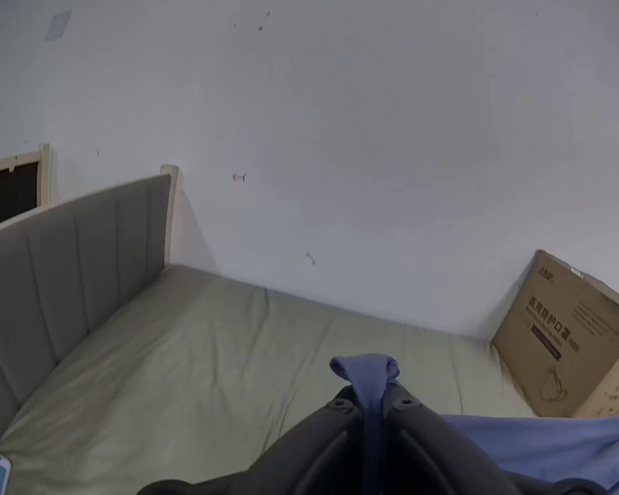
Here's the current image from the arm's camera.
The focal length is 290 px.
Q: Can you tell me whether pixel x=218, y=419 or pixel x=360, y=270 is closer to the camera?
A: pixel x=218, y=419
Q: what depth is pixel x=191, y=151 at
(in centimeters) Digits only.
A: 100.2
Q: Is pixel x=246, y=243 less than 60 cm out from the lens? (Y/N)
A: N
